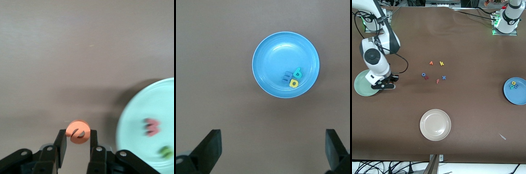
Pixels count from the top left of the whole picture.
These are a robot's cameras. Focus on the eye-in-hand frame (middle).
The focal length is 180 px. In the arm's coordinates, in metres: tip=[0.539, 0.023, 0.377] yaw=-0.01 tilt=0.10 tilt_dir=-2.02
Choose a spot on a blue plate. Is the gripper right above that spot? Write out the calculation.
Blue plate: pixel (274, 52)
Where the gripper would land: (287, 64)
Offset right in the picture ~ -0.038 m
Offset up in the picture ~ 0.036 m
Picture right, in the arm's axes = (cos(yaw), sin(yaw)) = (cos(-0.01), sin(-0.01)) = (1.000, -0.010)
Picture up, in the arm's axes = (-sin(yaw), cos(yaw)) = (0.010, 1.000)
Move = offset right * picture right + offset up * picture up = -0.038 * (1.000, -0.010) + 0.036 * (0.010, 1.000) = (-0.038, 0.036) m
Goal = tip + move = (0.539, 0.023) + (-0.038, 0.036) = (0.501, 0.059) m
Distance to move = sqrt((-0.038)**2 + 0.036**2) = 0.052 m
Lined up (within 0.02 m)? 0.052 >= 0.02, so no
